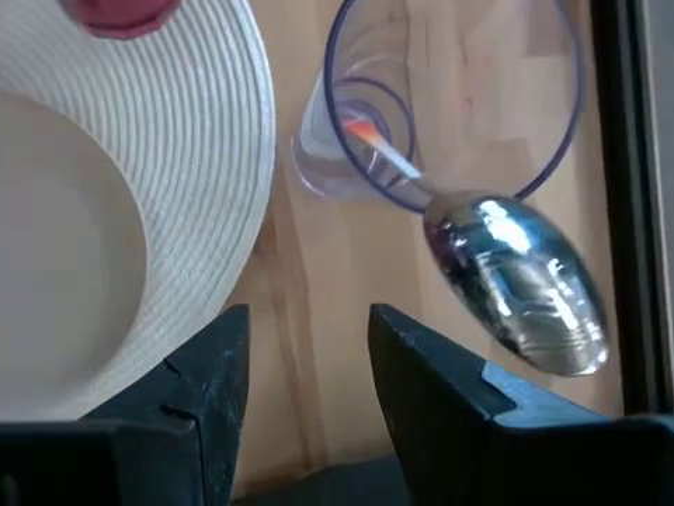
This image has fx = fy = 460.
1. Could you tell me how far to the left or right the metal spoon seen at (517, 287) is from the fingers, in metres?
0.051 m right
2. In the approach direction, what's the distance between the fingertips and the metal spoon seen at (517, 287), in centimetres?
about 1.2 cm
